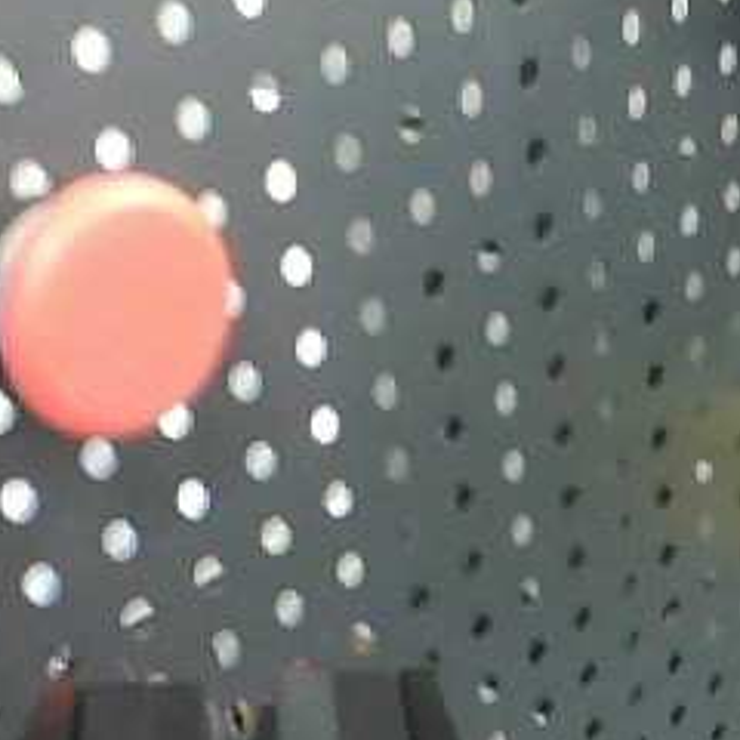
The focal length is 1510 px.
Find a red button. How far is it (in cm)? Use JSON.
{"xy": [109, 275], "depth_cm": 21.6}
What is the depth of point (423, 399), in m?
0.299
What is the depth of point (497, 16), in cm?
28.6
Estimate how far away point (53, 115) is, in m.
0.231
